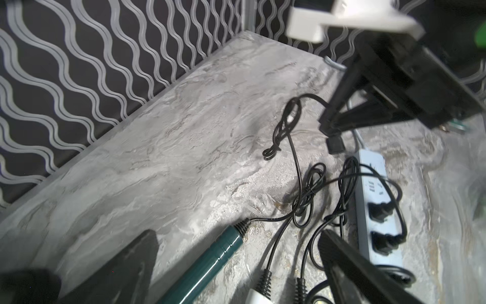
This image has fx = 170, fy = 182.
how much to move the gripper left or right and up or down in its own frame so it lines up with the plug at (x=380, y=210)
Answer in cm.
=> The in-plane displacement from the gripper axis to the plug at (x=380, y=210) amounts to 21 centimeters right and 11 centimeters down.
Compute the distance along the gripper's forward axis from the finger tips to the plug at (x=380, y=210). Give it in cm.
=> The approach-axis offset between the TCP and the plug at (x=380, y=210) is 12 centimeters.
